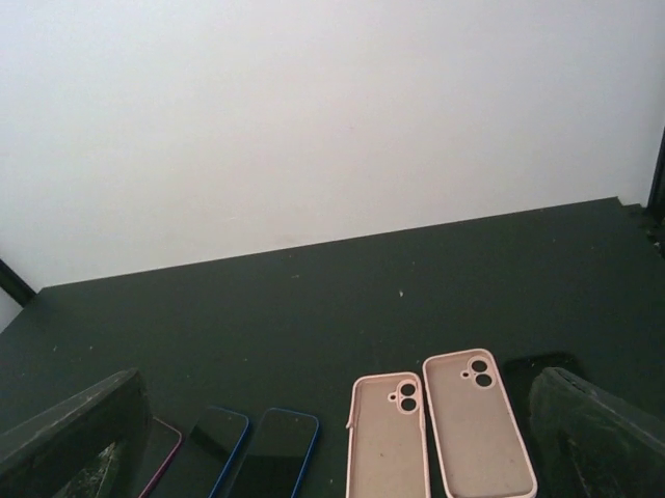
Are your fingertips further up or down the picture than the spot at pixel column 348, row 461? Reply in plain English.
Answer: The fingertips are further up in the picture.
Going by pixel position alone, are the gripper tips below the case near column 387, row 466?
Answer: No.
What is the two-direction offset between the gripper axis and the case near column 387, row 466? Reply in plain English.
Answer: The sideways and vertical offset from the gripper's axis to the case near column 387, row 466 is 5.0 cm right and 28.1 cm down.
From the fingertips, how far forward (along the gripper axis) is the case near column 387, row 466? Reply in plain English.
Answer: The along-axis distance from the fingertips to the case near column 387, row 466 works out to 18.5 cm.
